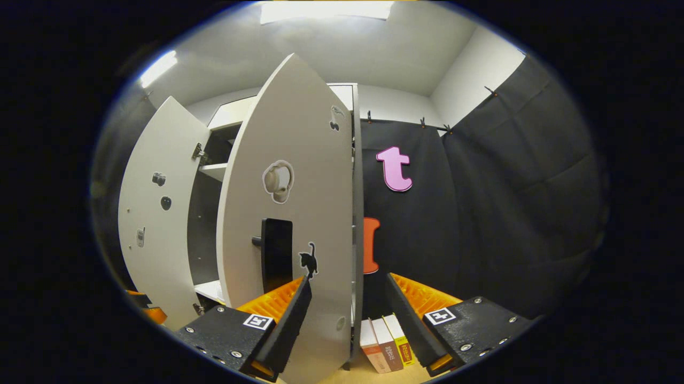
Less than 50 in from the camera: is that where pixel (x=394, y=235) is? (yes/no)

yes

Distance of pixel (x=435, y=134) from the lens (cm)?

Pixel (x=435, y=134) sits about 97.6 cm away.

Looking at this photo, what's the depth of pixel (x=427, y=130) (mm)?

Around 1000 mm.

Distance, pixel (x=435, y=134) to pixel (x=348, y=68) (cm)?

Roughly 149.2 cm in a straight line.

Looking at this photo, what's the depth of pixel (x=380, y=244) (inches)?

31.5 in from the camera.

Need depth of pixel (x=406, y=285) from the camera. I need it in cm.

11.4 cm, roughly.

